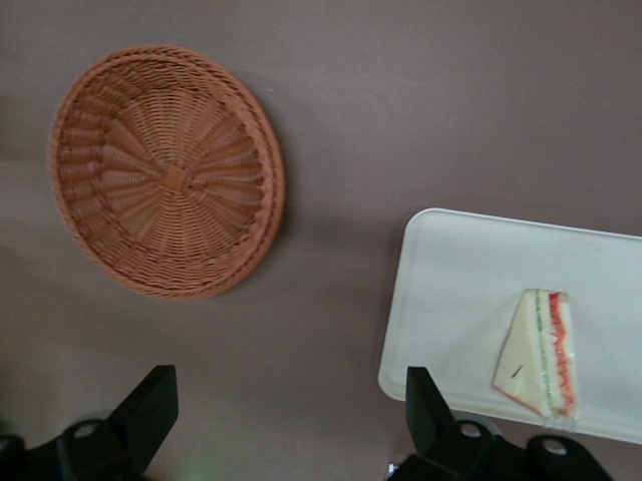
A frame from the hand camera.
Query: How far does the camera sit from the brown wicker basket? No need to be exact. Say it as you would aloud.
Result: Nineteen inches.
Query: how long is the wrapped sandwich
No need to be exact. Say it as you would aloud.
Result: Six inches.
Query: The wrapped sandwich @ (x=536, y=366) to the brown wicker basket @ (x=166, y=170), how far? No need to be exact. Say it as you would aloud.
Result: Nineteen inches.
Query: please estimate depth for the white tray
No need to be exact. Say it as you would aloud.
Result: Nineteen inches.
